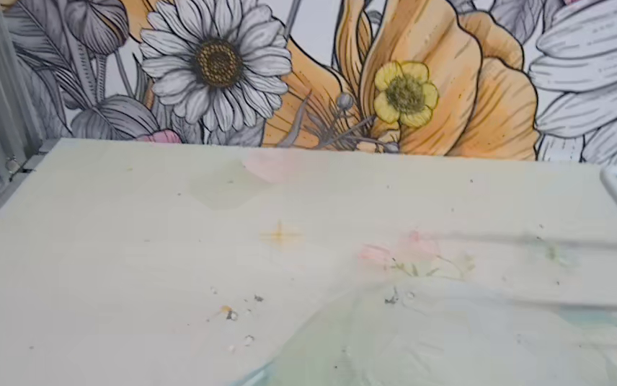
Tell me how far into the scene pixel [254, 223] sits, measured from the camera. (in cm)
35.4cm.
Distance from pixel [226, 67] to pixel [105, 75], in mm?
108mm.
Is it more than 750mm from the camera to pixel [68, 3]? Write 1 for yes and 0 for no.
0
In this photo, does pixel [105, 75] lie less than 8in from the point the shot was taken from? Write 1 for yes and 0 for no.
0
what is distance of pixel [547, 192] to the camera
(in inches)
15.8in.
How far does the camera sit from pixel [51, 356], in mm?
253mm.
